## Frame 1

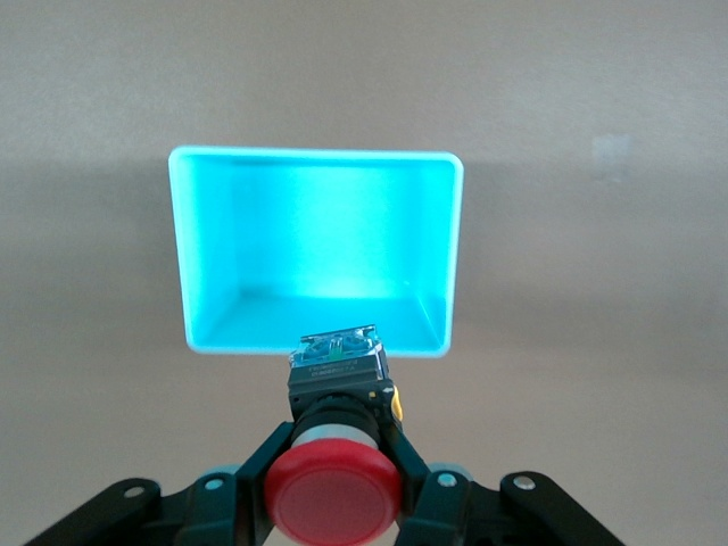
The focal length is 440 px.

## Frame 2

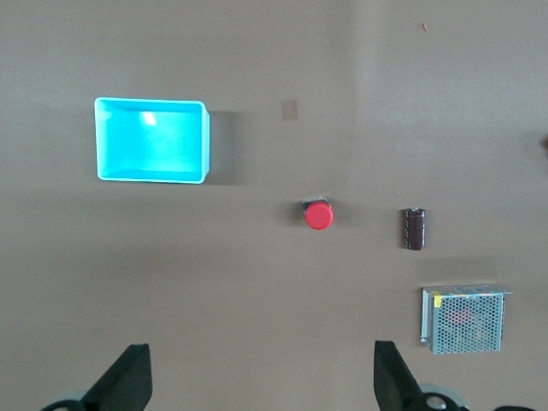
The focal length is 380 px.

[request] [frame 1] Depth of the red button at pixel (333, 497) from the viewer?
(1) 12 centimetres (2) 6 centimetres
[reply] (1)
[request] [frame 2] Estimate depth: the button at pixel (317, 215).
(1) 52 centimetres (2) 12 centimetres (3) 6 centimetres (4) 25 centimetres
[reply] (1)
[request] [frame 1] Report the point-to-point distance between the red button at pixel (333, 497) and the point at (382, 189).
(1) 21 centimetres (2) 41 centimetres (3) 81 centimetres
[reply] (1)
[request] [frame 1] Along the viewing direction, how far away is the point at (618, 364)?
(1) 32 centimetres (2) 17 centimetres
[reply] (1)
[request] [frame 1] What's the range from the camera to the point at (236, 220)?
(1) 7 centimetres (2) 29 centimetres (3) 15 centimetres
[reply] (2)
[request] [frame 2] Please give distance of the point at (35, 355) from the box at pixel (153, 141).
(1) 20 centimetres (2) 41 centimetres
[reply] (2)
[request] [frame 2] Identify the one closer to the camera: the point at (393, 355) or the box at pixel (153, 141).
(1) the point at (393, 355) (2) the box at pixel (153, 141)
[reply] (1)
